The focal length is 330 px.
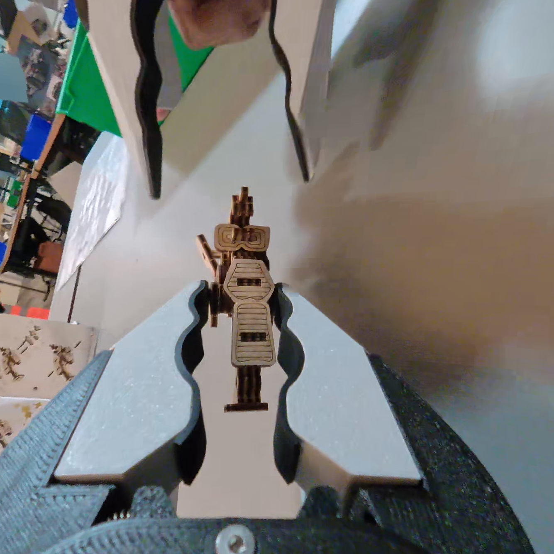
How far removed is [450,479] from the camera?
6.3 centimetres

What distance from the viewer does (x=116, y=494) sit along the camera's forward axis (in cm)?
5.4

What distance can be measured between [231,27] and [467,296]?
0.18 m

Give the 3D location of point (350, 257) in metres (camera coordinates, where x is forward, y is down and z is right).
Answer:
(0.164, -0.007, 0.033)

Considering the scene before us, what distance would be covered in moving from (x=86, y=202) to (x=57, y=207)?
14.317ft

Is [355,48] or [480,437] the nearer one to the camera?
[480,437]

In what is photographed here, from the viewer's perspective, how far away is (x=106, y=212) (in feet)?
1.64

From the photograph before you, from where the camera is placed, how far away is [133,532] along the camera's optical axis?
45 mm

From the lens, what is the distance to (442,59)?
16.7 centimetres

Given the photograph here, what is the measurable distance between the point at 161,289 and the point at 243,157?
0.430 feet

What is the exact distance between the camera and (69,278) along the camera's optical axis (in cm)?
56.7

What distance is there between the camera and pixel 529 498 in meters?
0.09

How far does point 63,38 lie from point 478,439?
3.68 meters

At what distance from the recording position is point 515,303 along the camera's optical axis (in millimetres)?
115

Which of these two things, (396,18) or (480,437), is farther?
(396,18)

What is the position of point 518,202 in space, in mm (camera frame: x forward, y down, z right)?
(125, -23, 79)

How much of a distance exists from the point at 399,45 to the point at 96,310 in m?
0.40

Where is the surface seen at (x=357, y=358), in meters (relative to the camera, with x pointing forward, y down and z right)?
(0.093, 0.023, 0.022)

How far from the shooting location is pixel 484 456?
104 millimetres

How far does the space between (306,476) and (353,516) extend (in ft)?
0.04
